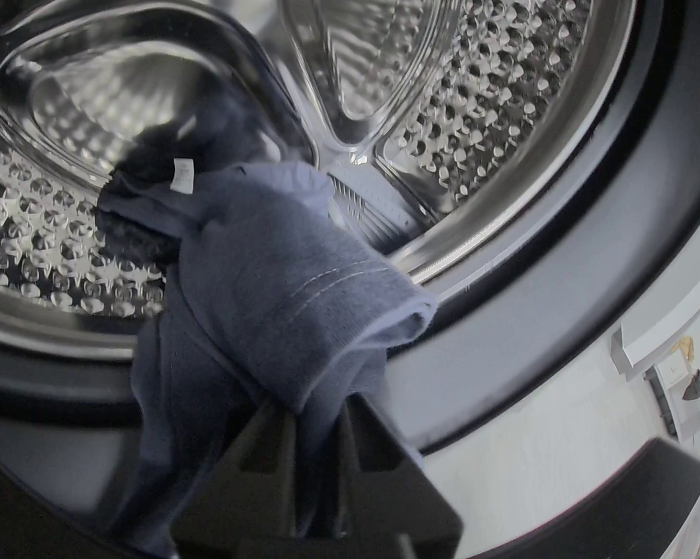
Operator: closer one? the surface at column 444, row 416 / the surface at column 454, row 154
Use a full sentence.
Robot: Measured from the camera, the closer of the surface at column 444, row 416 and the surface at column 454, row 154 is the surface at column 444, row 416.
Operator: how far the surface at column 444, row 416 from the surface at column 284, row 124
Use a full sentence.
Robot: The distance from the surface at column 444, row 416 to the surface at column 284, row 124 is 30.2 centimeters.
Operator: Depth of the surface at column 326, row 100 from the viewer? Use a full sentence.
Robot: Seen from the camera, the surface at column 326, row 100 lies at a depth of 23.9 centimeters.
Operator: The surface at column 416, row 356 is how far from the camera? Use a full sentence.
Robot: The camera is separated from the surface at column 416, row 356 by 12.1 centimeters.
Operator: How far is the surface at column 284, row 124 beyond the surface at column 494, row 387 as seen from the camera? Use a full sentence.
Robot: The surface at column 284, row 124 is more remote from the camera than the surface at column 494, row 387 by 14.2 centimeters.
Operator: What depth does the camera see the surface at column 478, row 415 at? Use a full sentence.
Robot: From where the picture was taken, the surface at column 478, row 415 is about 10.0 centimeters away.
